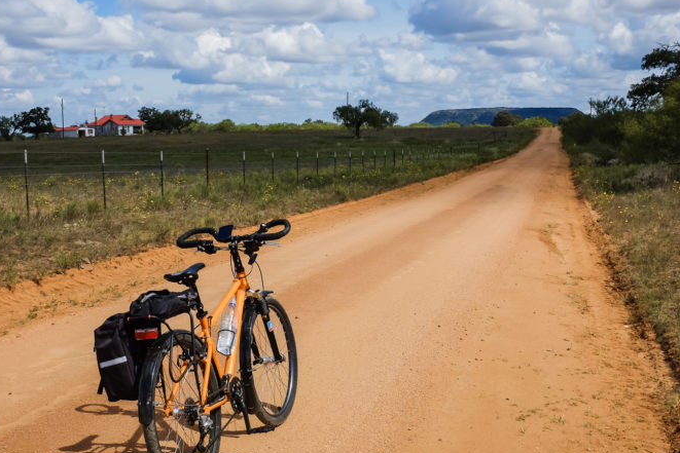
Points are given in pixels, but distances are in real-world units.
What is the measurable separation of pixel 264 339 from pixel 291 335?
0.97 ft

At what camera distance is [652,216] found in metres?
16.3

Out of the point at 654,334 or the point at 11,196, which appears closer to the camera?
the point at 654,334

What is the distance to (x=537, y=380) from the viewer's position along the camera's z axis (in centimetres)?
626

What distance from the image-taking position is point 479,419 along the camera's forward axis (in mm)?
5383

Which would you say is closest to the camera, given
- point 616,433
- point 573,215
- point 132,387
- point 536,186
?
point 132,387

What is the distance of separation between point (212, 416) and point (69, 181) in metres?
23.7

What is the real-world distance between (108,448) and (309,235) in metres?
10.1

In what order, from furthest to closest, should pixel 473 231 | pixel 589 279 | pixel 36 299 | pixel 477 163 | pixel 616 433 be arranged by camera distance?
pixel 477 163 > pixel 473 231 > pixel 589 279 > pixel 36 299 > pixel 616 433

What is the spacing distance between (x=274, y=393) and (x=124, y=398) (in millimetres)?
1684

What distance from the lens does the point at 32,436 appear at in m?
4.78

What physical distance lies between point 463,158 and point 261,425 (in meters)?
44.3

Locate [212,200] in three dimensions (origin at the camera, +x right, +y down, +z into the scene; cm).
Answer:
(-372, -75, 2008)

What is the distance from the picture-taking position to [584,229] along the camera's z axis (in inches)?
641

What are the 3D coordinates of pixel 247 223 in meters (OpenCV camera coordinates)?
(-2.26, -0.07, 16.89)

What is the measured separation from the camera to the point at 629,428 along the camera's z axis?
5.37m

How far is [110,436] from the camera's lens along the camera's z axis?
4816 mm

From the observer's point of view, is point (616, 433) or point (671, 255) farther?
point (671, 255)

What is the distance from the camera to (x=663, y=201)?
61.3 ft

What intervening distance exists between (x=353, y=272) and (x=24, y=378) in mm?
5519

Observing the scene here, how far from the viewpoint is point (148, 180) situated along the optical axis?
27.5m

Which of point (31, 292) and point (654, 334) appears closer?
point (654, 334)

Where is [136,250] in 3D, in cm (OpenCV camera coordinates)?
(-371, 43, 1245)
